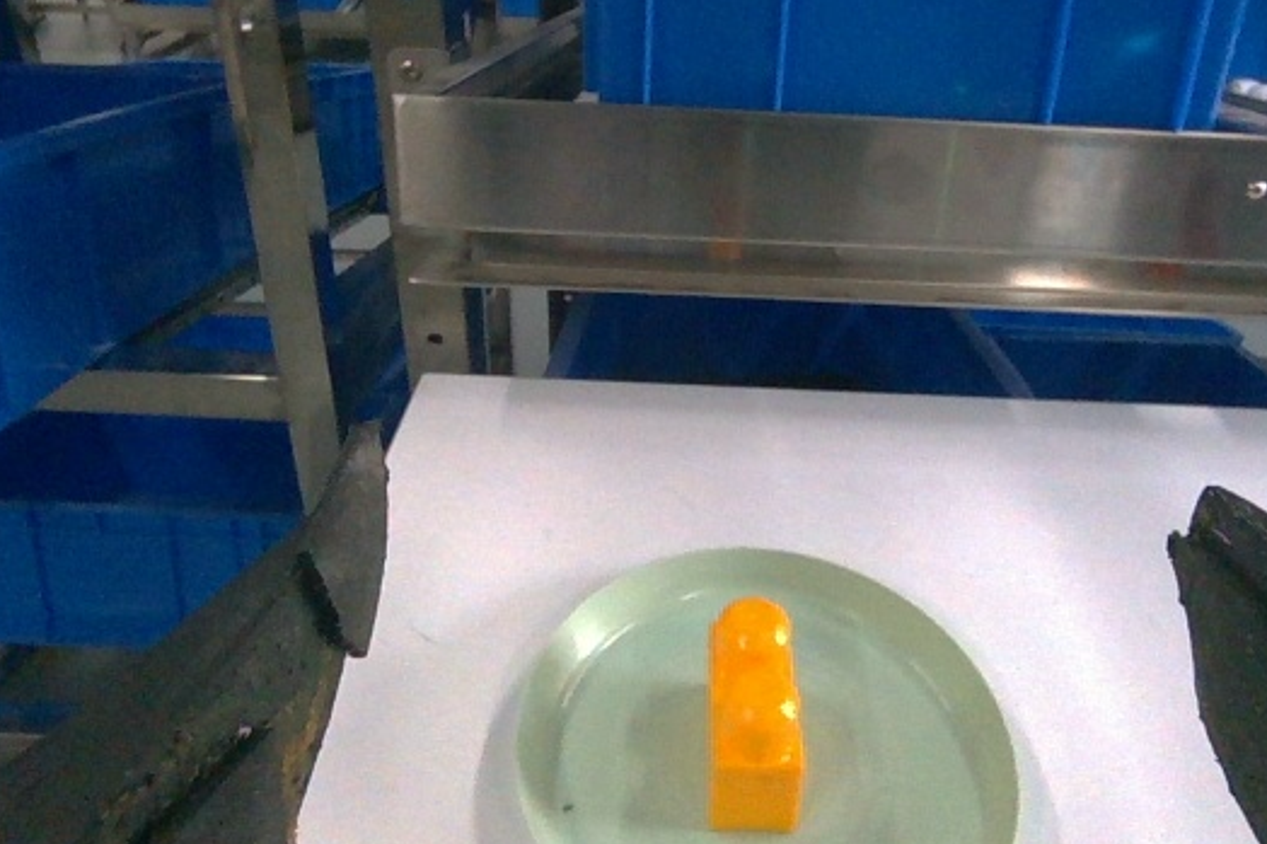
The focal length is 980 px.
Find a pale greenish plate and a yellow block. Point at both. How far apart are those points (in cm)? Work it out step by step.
Pale greenish plate: at (596, 736), depth ≈ 36.8 cm
Yellow block: at (755, 717), depth ≈ 31.9 cm
Gap across the image ≈ 6.3 cm
Depth gap = 36.8 − 31.9 = 4.9 cm
Total distance = √(gap across the image² + depth gap²) = √(6.3² + 4.9²) = 8.0 cm
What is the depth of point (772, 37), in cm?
47.4
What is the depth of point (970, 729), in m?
0.370
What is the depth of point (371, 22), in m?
0.588
